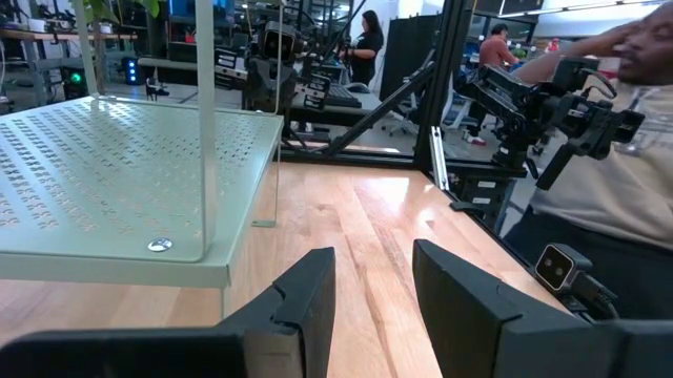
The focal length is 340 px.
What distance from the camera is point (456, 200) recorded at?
64.8cm

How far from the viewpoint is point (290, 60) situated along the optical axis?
53.0 centimetres

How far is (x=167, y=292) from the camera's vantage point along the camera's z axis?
336 mm

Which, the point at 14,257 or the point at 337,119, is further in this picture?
the point at 337,119

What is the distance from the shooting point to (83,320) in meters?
0.291

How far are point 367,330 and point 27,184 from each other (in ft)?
0.906

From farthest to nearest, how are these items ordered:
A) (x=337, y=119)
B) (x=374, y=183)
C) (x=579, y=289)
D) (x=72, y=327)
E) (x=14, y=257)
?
1. (x=337, y=119)
2. (x=374, y=183)
3. (x=579, y=289)
4. (x=72, y=327)
5. (x=14, y=257)

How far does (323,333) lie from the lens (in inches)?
3.19

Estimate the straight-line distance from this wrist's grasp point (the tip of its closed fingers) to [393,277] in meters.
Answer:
0.311

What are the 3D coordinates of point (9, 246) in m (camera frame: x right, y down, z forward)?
(-0.134, 0.022, 0.138)

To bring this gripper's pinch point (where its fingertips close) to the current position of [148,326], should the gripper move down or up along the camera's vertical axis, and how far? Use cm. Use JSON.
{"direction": "down", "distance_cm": 9.8}

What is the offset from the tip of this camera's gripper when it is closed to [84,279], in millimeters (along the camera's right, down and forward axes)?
(-118, 18, 33)

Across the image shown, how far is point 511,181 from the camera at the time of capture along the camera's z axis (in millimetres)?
846

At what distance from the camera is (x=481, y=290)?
0.069m

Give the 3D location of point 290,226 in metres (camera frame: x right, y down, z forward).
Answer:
(-0.069, 0.049, 0.488)

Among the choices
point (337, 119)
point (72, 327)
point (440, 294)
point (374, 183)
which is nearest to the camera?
point (440, 294)

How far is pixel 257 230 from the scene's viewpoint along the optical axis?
1.525 ft

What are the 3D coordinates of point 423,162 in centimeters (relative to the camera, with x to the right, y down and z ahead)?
(19.2, -6.9, 77.7)

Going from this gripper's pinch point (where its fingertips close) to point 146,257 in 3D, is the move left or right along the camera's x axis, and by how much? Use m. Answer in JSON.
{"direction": "left", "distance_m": 0.090}

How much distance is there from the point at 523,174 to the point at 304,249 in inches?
25.68

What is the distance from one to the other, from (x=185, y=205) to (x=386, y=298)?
9.88 inches

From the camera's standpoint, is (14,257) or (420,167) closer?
(14,257)

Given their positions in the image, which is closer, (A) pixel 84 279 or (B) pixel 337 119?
(A) pixel 84 279

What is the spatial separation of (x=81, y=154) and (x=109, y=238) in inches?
4.89

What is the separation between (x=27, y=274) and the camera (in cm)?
14.0

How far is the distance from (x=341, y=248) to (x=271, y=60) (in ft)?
1.014

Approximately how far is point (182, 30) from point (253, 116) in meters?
0.765
